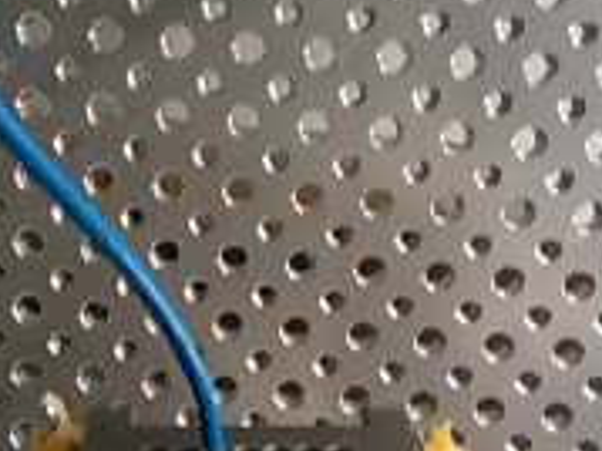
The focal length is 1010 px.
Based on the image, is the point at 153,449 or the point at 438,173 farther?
the point at 438,173

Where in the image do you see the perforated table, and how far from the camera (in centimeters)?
(549, 230), 29.7 centimeters

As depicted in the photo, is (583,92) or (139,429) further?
(583,92)

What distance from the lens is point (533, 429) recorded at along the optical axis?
1.006ft

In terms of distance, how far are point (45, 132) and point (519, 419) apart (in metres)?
0.16

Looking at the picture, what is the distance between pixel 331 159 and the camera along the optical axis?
0.956 ft

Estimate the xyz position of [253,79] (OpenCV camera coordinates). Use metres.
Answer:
(-0.013, -0.041, 0.287)

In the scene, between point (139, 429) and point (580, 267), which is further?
point (580, 267)

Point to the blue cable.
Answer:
(15,129)

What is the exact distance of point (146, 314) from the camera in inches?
11.67

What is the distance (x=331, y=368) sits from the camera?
0.997 feet

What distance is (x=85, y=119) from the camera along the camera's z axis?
28.7 cm

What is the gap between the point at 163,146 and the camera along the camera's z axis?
0.947 feet

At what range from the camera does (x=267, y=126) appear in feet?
0.95

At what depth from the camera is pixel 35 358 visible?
29.7 centimetres

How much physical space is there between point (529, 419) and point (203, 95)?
0.446ft

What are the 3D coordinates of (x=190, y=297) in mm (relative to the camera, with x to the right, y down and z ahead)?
(-33, 21, 297)

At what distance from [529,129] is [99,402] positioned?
5.84 inches

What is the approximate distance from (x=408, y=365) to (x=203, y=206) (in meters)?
0.08
